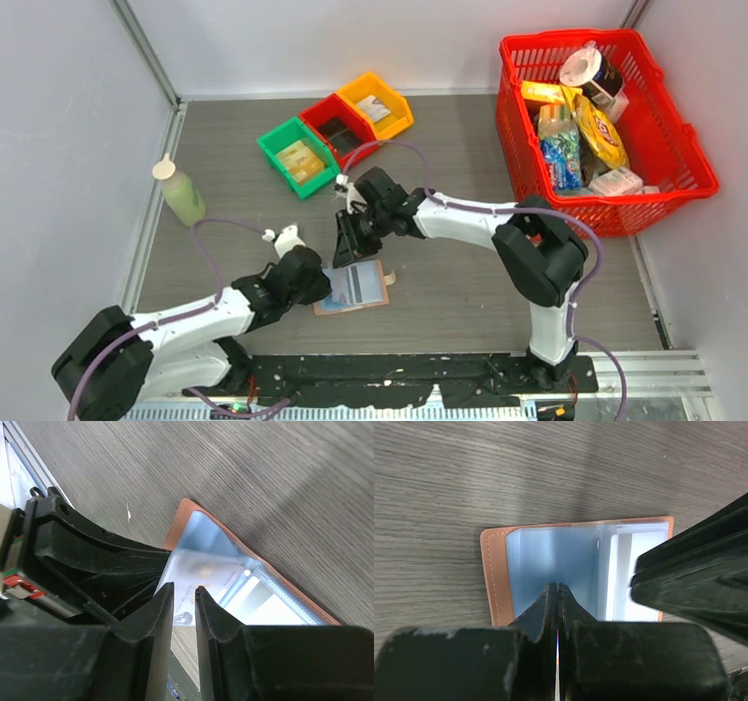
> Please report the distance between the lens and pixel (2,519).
4.9 in.
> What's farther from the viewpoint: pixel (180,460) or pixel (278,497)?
Pixel (180,460).
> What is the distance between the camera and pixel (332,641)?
1.3 in.
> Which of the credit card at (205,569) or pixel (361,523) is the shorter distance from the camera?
Pixel (361,523).
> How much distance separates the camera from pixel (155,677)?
2.9 in.
